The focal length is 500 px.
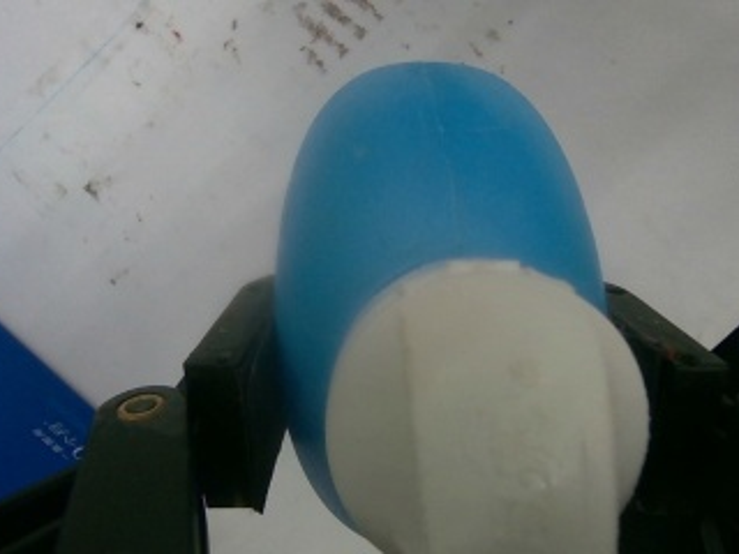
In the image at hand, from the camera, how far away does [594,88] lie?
8.98 inches

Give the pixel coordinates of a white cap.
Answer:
[486,400]

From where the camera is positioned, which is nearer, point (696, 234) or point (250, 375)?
point (250, 375)

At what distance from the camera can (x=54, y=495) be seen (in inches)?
2.56

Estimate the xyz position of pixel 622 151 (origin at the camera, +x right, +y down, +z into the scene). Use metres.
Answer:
(0.119, -0.059, 0.232)

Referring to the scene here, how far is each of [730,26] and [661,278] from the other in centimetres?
12.0

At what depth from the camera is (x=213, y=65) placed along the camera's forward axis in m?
0.226

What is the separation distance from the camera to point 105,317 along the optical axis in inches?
9.34

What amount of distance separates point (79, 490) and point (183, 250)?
0.628 ft

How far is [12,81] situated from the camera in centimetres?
22.6

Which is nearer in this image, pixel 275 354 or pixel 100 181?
pixel 275 354

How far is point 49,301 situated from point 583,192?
0.837 feet

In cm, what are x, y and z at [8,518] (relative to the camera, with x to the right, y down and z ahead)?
(-4.4, 2.9, 6.2)

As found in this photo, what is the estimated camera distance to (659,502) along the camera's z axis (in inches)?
3.00

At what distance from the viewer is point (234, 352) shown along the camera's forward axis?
73 mm

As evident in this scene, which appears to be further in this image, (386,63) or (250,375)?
(386,63)

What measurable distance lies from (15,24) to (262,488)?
0.248 metres

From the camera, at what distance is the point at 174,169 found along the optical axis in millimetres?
231
